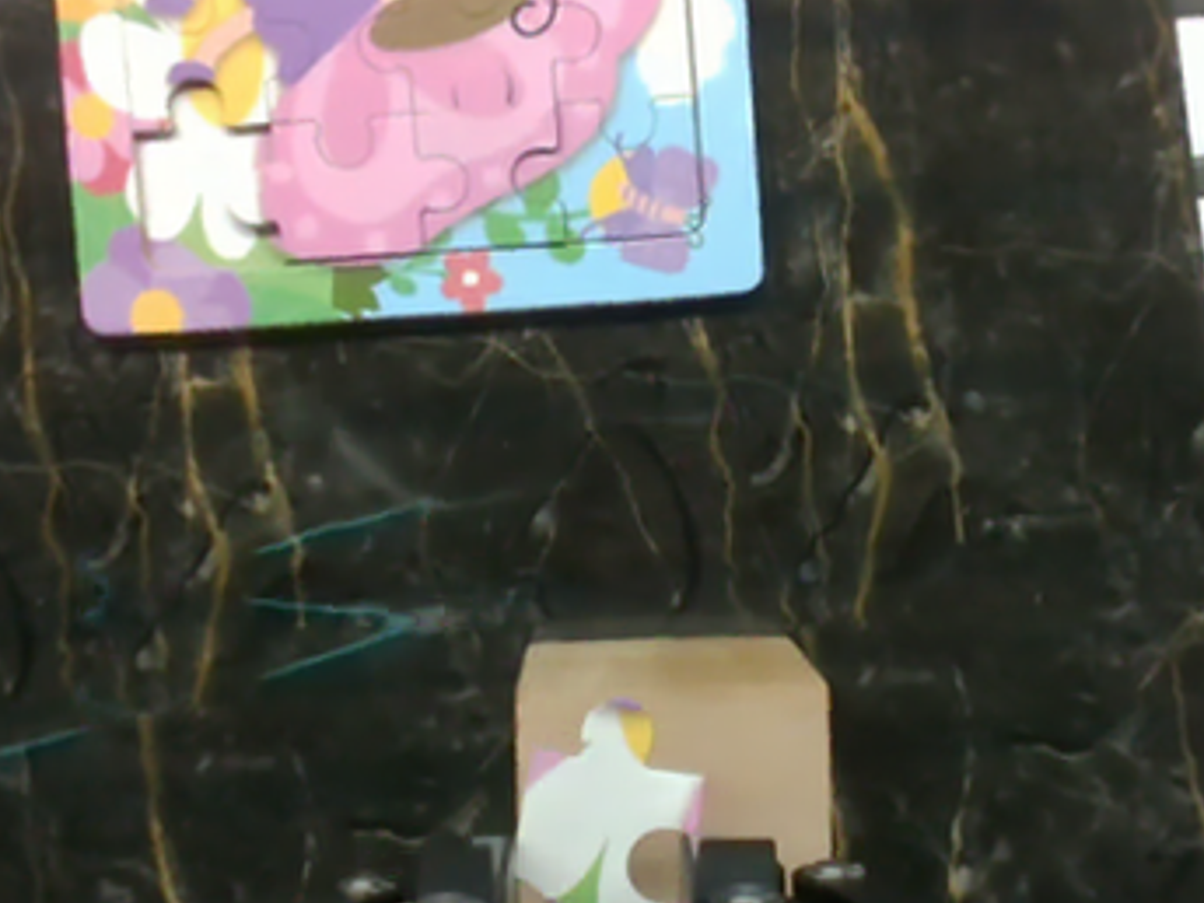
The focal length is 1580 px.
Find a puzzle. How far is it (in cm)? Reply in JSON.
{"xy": [407, 75], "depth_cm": 34.6}
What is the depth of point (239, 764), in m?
0.348
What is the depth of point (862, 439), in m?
0.350
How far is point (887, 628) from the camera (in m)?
0.350
